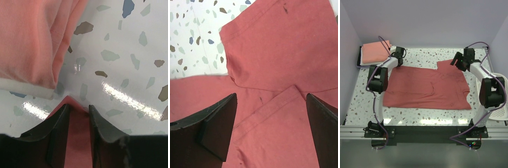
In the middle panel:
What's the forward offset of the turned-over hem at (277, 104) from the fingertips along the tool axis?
Roughly 0.049 meters ahead of the tips.
